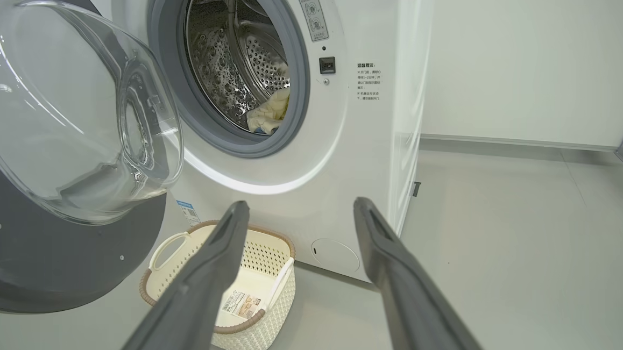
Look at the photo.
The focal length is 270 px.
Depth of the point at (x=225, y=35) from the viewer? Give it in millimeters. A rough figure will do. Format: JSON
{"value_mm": 677}
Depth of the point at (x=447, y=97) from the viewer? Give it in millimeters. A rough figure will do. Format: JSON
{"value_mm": 896}
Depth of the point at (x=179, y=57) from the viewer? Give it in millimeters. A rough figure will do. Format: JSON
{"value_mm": 504}
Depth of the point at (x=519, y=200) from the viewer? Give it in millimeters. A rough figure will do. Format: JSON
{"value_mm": 759}
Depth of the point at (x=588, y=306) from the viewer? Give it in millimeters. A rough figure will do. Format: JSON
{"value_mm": 500}
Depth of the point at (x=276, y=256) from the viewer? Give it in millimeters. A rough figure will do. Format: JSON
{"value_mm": 589}
